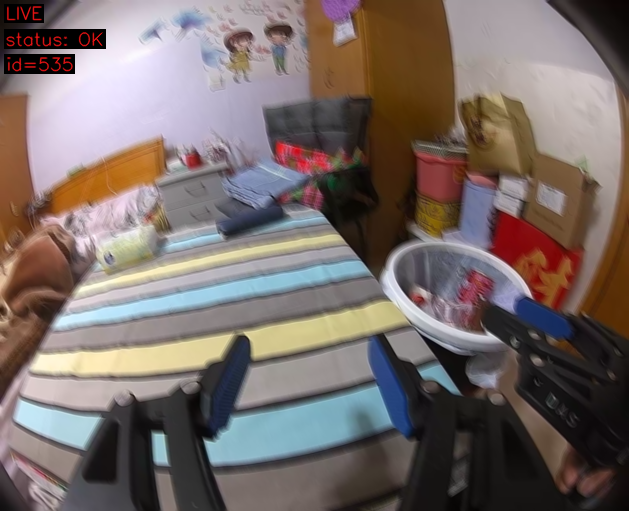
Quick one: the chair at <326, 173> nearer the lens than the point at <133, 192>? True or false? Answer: True.
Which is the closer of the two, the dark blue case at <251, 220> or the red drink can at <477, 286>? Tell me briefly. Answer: The red drink can sits closer.
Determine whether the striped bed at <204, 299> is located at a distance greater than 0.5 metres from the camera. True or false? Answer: False.
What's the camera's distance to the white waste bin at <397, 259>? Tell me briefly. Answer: Roughly 0.345 metres from the viewpoint.
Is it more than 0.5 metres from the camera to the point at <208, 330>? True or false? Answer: False.
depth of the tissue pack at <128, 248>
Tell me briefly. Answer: Looks like 0.377 metres.
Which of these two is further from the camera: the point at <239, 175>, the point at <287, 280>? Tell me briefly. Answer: The point at <239, 175> is more distant.
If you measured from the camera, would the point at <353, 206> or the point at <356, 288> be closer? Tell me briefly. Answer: The point at <356, 288>.
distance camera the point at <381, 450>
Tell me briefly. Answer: Estimated at 0.137 metres.
